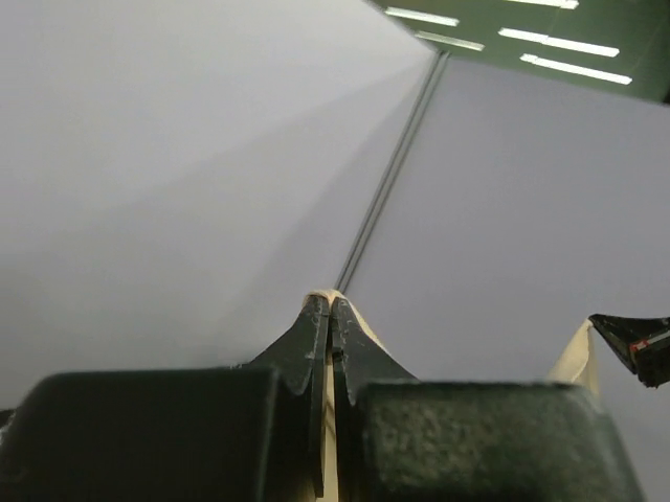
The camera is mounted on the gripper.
(1) What's the z-distance of the spot at (x=458, y=77) from the camera?
Solution: 1006mm
(2) What's the z-distance of the spot at (x=325, y=238) from the camera?
Solution: 1079mm
(3) What's the z-distance of the spot at (x=329, y=217) from the camera?
Solution: 1044mm
(4) What's the z-distance of the spot at (x=638, y=210) from the camera?
Solution: 762mm
